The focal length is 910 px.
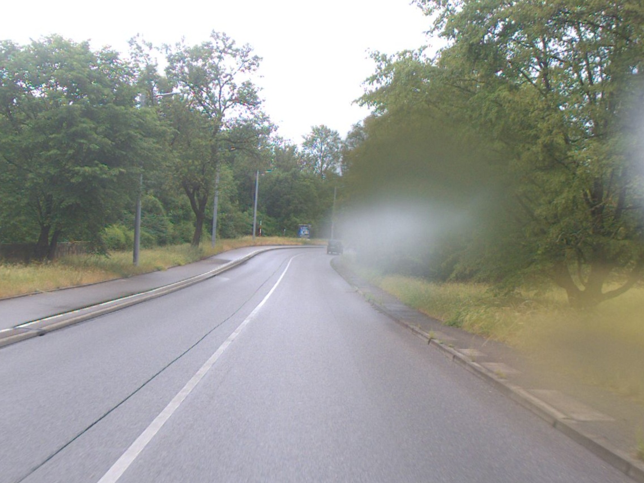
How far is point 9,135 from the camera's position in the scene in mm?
39515

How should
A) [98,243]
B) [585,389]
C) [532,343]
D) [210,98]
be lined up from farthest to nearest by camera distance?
[210,98]
[98,243]
[532,343]
[585,389]

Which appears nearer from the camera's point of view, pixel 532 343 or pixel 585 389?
pixel 585 389

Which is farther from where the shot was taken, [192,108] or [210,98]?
[210,98]

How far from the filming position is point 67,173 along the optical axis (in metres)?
40.8

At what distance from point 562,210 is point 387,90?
7109mm

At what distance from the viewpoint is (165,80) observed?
2827 inches

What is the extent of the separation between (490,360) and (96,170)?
26180mm

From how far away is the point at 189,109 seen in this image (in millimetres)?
65632

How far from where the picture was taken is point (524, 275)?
23.9 m

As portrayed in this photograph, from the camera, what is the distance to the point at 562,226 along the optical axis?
71.9 ft

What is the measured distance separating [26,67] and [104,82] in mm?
3732

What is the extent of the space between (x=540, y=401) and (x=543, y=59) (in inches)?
723

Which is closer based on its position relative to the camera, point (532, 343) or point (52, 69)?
point (532, 343)

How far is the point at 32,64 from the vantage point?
40.2 m

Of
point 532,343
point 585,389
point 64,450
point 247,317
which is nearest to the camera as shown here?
point 64,450

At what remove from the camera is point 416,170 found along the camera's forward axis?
89.6 feet

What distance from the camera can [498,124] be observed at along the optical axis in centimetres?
2362

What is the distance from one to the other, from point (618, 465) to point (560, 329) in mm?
6752

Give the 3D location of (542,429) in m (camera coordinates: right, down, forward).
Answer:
(2.12, 1.73, 8.69)

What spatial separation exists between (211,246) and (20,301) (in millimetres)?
53871

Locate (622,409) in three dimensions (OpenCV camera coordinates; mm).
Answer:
(3134, 1660, 9403)

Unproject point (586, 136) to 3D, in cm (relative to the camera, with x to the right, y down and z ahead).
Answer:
(648, -244, 2225)
